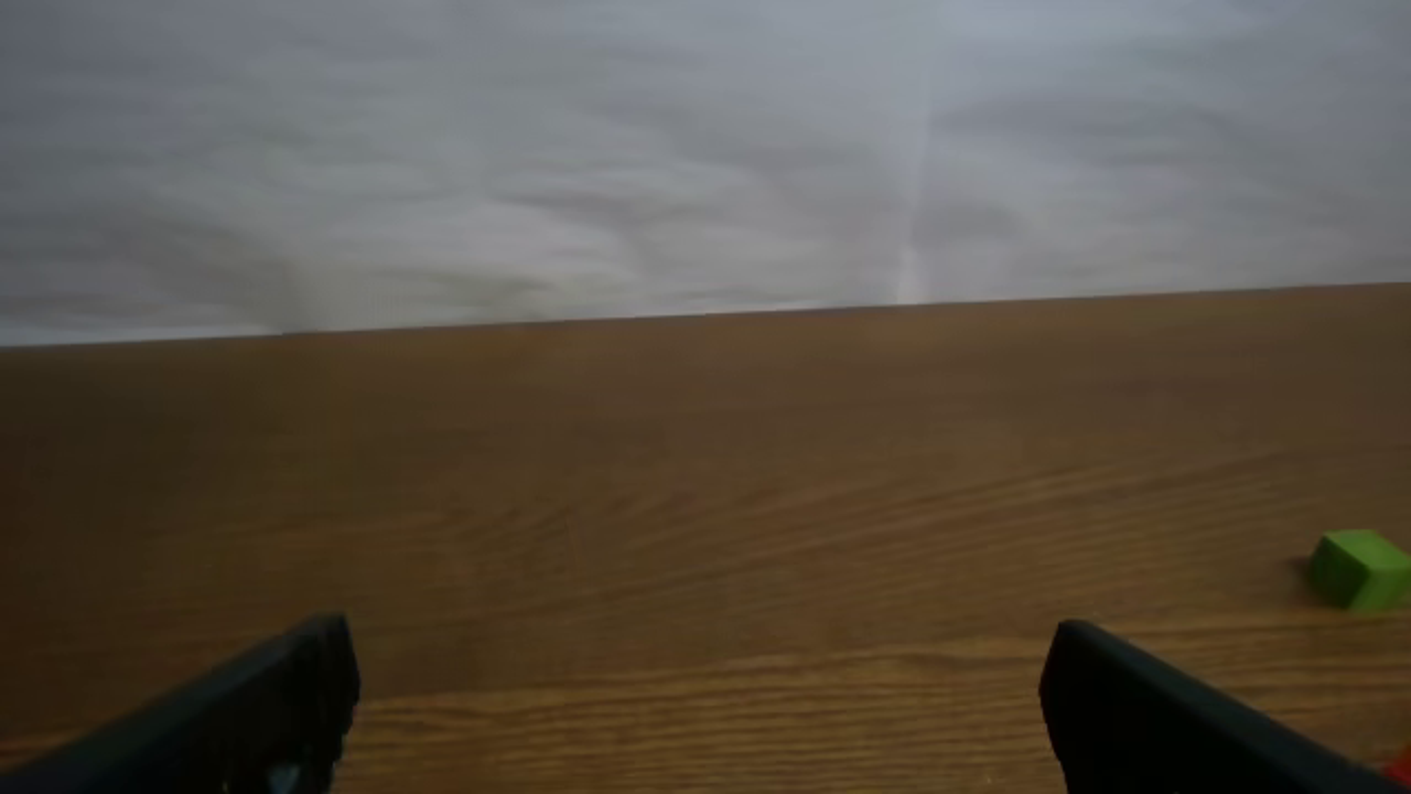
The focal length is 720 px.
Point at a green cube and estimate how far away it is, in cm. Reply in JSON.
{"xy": [1363, 567], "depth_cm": 32.7}
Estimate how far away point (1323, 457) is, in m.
0.44
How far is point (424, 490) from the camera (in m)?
0.42
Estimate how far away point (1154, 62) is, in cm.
58.3
